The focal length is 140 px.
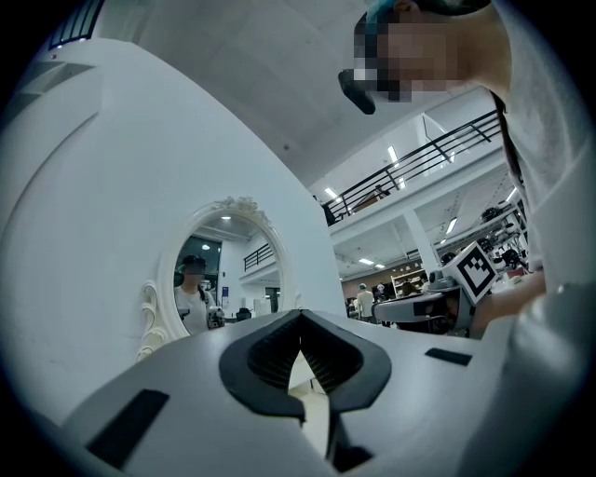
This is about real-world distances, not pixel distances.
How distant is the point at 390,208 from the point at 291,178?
244.9 cm

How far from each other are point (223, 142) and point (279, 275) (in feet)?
2.976

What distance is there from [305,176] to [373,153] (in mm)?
2452

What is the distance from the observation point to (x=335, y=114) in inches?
123.67

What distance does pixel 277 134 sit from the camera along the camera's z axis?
11.989 feet

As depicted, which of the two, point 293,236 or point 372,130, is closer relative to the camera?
point 293,236

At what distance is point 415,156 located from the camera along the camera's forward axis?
263.9cm

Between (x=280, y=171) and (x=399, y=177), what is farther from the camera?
(x=399, y=177)

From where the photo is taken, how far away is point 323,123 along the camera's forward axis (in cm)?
338.4

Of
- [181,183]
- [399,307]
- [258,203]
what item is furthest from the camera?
[258,203]

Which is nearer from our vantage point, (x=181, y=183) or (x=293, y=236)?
(x=181, y=183)

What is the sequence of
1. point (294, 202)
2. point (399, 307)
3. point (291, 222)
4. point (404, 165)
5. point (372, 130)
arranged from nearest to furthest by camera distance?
point (399, 307) → point (291, 222) → point (294, 202) → point (404, 165) → point (372, 130)

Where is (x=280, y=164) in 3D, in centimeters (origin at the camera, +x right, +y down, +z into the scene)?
(-15.7, -70.2, 121.3)

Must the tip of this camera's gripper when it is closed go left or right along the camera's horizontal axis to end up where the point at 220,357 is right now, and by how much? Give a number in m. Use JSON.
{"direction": "left", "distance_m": 0.043}

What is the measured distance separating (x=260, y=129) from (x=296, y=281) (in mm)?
4581

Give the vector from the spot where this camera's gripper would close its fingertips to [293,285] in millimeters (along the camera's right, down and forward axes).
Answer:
(-27, 171, 556)

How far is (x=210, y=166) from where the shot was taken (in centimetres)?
60.8

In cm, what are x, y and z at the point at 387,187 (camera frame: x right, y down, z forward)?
(226.6, -130.8, 306.5)

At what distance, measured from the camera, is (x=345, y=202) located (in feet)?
11.881

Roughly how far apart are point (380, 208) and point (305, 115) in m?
3.273

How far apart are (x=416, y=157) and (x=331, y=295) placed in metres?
4.113

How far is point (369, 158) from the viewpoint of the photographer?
398.9 centimetres

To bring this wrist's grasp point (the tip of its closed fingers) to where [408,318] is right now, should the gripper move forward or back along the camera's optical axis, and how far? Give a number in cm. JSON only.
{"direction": "forward", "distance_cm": 4.5}

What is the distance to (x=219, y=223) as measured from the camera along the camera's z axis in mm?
549

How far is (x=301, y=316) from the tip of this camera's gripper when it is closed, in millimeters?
12

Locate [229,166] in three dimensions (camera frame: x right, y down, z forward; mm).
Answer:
(-392, -423, 710)

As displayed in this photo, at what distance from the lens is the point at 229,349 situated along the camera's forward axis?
54 mm
